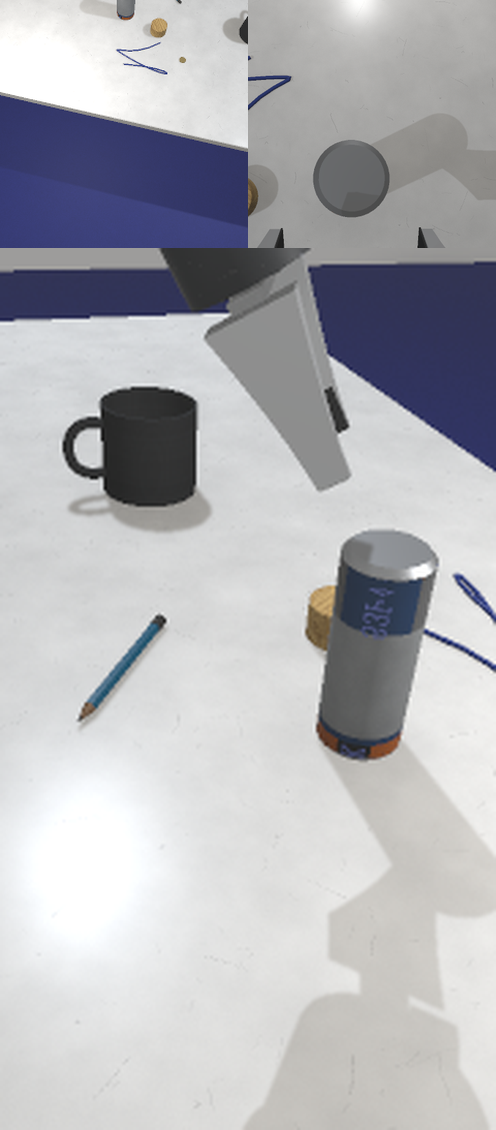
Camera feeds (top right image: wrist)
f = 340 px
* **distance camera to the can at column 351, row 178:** 23.3 cm
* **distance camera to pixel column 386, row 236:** 35.7 cm
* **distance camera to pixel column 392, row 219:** 36.1 cm
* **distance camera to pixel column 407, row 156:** 37.7 cm
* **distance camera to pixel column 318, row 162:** 23.6 cm
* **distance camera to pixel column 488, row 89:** 40.4 cm
